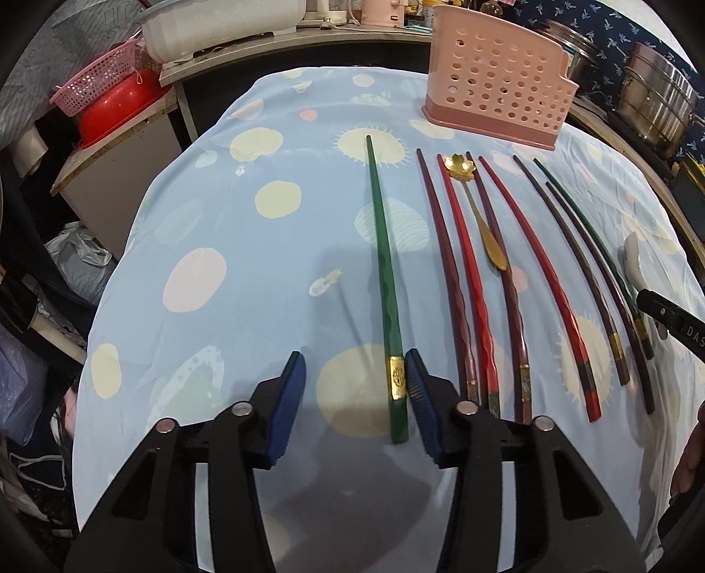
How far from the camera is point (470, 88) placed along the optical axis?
214mm

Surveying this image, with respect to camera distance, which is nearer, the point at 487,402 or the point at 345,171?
the point at 487,402

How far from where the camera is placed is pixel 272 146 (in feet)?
0.710

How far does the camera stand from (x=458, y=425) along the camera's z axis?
0.071 meters

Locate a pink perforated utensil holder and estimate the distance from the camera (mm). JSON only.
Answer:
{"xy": [498, 83], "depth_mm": 198}

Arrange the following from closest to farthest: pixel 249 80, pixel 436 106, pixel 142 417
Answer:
1. pixel 142 417
2. pixel 436 106
3. pixel 249 80

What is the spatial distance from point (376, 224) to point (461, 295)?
6.9cm

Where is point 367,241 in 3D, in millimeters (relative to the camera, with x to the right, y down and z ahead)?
(8, -27, 163)

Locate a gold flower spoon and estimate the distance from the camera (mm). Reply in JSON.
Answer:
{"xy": [476, 212], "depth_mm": 183}

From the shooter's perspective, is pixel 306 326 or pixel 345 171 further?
pixel 345 171

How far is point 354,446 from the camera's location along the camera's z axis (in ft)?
0.345

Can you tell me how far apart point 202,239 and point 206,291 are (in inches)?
1.69

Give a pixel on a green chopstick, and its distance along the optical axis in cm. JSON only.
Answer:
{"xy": [384, 269], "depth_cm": 15.1}

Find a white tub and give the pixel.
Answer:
(220, 25)

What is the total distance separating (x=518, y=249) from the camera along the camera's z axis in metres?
0.165

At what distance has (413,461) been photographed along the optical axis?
0.101m

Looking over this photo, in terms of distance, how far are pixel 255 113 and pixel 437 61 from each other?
20.8 cm

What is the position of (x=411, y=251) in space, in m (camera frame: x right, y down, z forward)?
(0.035, -0.021, 0.161)

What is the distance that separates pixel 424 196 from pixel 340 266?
8.8 centimetres

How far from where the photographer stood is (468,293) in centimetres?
14.8

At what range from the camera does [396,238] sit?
0.166 m

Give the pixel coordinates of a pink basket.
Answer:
[94,79]
